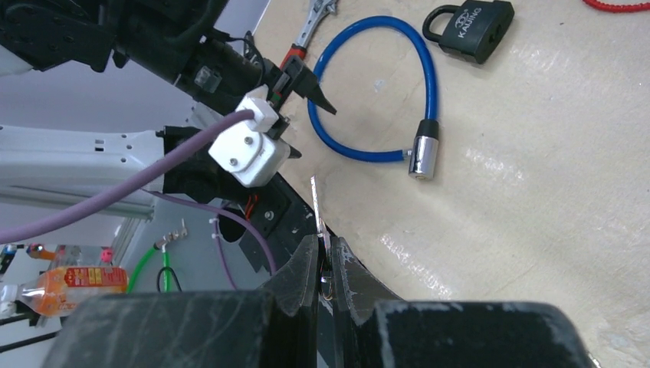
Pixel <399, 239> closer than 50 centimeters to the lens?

Yes.

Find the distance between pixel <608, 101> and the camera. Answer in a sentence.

Along the camera's viewing axis, pixel <608, 101> is 26.2 centimeters out.

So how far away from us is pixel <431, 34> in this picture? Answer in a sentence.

Pixel <431, 34> appears at a camera distance of 36.3 centimeters.

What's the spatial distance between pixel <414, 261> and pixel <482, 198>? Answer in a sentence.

A string stretched from pixel <414, 261> to pixel <482, 198> would measure 9.1 centimeters.

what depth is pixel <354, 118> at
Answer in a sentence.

Pixel <354, 118> lies at roughly 42.8 centimeters from the camera.

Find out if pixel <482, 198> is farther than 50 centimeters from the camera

No.

